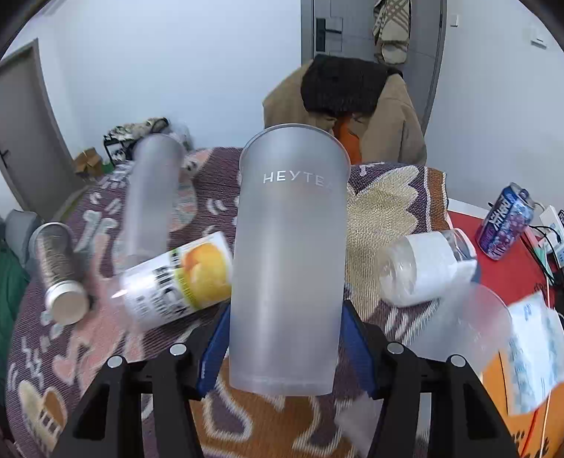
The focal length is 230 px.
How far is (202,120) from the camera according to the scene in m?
1.51

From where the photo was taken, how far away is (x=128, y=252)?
200mm

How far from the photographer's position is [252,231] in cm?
11.7

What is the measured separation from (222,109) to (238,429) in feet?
5.60

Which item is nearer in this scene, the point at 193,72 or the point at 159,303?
the point at 159,303

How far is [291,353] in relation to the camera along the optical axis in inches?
3.58

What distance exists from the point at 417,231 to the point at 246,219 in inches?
9.98

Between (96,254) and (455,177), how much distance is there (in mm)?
1473

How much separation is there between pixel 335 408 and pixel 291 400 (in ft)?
0.13

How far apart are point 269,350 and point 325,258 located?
0.05 meters

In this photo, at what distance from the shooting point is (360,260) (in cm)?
24.2

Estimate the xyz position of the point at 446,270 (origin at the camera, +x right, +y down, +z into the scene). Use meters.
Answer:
(0.149, 0.034, 0.164)

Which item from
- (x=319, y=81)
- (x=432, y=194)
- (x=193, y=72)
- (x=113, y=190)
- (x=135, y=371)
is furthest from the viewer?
(x=193, y=72)

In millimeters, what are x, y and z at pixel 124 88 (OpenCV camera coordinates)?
(-1271, -1176, 1245)

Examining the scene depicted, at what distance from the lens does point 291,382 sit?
8.7 cm

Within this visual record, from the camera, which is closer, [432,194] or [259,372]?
[259,372]

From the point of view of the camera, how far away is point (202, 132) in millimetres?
1584

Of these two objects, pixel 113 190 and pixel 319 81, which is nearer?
pixel 113 190

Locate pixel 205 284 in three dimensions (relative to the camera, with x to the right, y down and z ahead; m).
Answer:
(-0.063, 0.044, 0.175)

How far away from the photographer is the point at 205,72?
4.005ft

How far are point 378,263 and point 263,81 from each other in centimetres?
147.1

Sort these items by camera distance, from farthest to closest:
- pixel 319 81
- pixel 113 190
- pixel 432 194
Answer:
pixel 319 81 > pixel 113 190 > pixel 432 194

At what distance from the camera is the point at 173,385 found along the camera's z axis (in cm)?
5.3
